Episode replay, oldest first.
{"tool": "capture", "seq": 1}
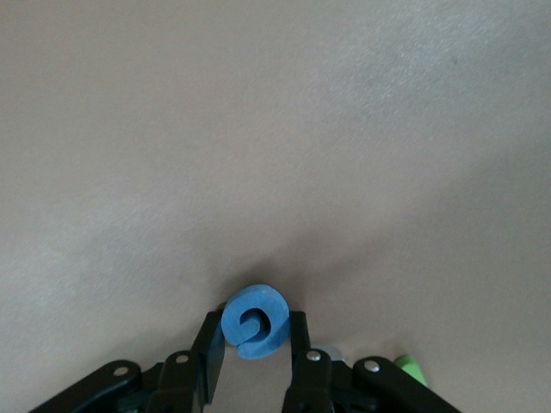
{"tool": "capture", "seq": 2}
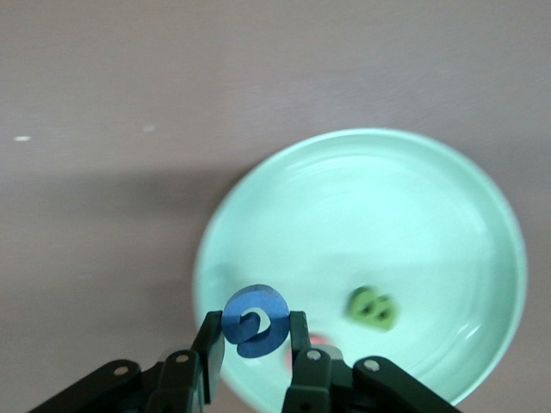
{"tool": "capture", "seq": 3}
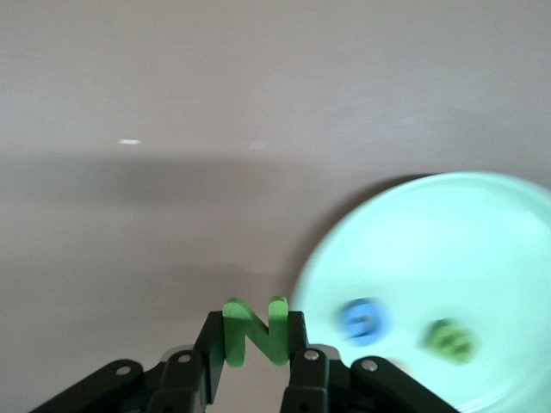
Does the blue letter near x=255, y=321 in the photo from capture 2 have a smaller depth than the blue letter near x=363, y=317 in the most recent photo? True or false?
true

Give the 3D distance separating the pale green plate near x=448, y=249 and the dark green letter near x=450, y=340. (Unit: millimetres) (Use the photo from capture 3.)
64 millimetres

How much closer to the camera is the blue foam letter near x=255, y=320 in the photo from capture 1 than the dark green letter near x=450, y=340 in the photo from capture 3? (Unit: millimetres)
81 millimetres

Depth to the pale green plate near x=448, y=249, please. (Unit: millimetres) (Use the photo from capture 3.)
221 millimetres

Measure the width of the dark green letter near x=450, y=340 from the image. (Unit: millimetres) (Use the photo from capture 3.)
24 millimetres

